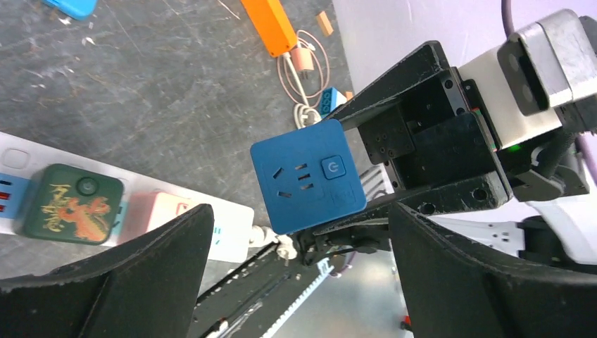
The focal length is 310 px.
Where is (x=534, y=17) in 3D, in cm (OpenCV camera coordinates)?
(44.4, -29.3, 57.9)

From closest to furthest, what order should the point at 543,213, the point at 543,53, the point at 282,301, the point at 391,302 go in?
the point at 543,53, the point at 543,213, the point at 282,301, the point at 391,302

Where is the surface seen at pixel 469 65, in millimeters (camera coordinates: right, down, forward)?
(105, -66, 192)

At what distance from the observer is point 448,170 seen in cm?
20.9

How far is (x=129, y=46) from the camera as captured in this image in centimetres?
35.9

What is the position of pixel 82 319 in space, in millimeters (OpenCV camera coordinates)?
(-45, 30, 61)

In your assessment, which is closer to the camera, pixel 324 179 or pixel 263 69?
pixel 324 179

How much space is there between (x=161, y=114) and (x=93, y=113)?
75 mm

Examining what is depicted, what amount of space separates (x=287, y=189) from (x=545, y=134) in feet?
0.731

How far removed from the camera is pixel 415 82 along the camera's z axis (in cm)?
19.3

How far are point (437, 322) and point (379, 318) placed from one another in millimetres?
778

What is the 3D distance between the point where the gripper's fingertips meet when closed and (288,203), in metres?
0.032

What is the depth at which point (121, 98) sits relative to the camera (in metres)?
0.347

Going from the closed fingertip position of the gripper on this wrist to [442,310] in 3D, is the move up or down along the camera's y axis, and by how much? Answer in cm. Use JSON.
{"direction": "down", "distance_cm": 2.4}

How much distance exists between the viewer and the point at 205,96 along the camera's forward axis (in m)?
0.438

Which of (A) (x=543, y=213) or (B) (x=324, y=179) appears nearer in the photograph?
(B) (x=324, y=179)

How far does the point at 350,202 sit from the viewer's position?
0.179 m

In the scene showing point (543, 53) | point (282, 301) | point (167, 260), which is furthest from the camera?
point (282, 301)

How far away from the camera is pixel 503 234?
1.510 feet

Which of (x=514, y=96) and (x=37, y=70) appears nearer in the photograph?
(x=514, y=96)

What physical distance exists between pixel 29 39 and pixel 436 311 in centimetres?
39.8

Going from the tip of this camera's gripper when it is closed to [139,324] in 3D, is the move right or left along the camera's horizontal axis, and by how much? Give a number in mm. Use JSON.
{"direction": "left", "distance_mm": 43}

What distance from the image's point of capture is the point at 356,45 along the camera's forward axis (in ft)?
2.594

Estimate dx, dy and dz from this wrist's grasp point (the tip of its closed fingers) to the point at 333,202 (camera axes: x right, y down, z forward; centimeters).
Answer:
(2.0, 0.1, 3.0)

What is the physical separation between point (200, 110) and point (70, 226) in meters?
0.240

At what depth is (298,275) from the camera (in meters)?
0.553

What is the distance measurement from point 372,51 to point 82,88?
2.124ft
